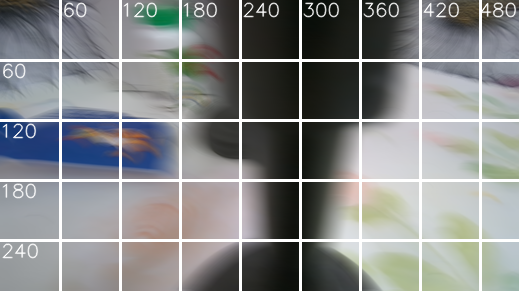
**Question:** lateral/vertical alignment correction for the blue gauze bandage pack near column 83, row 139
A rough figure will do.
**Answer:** 164 mm left, 13 mm up

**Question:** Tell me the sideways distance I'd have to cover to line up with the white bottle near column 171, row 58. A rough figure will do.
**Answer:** 132 mm left

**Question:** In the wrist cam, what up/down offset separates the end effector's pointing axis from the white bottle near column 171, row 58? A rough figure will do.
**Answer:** 58 mm up

